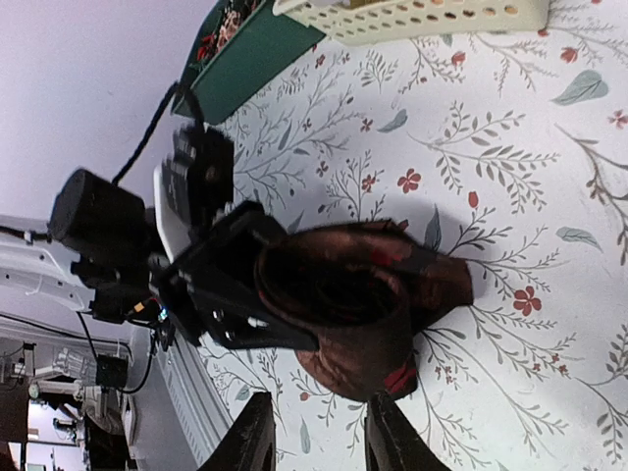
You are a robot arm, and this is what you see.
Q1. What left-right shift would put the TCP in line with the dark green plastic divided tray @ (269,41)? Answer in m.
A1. 0.051 m to the left, roughly.

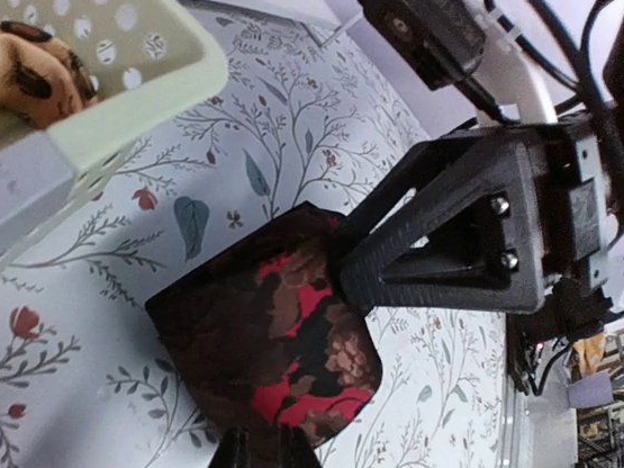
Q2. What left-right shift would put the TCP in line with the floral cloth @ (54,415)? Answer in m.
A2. 0.071 m to the left, roughly.

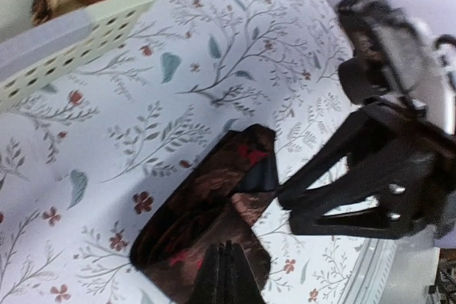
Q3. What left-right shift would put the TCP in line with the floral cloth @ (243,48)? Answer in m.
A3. 0.020 m to the right, roughly.

